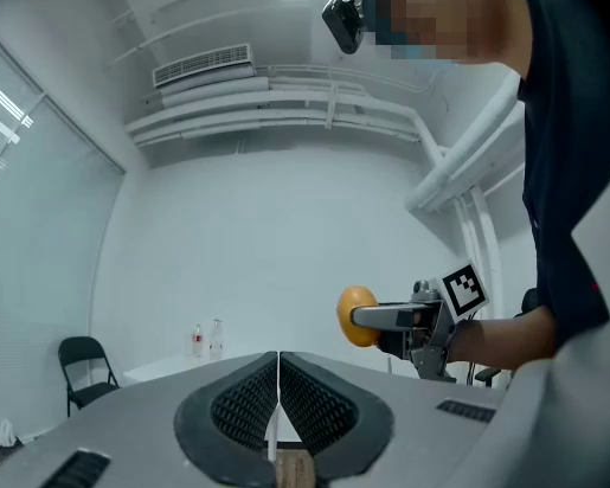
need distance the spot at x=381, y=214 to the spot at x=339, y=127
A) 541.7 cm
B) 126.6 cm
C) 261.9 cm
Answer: B
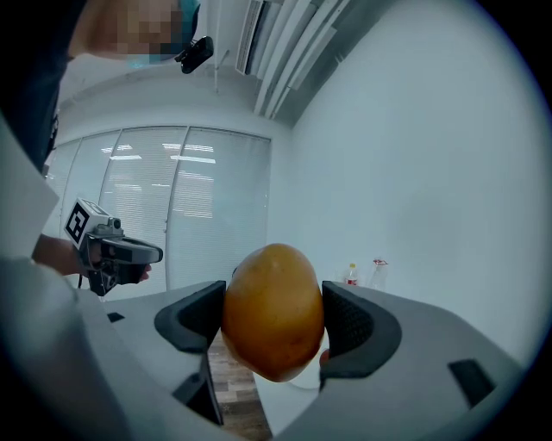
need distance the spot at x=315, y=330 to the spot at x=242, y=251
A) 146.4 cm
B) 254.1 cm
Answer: A
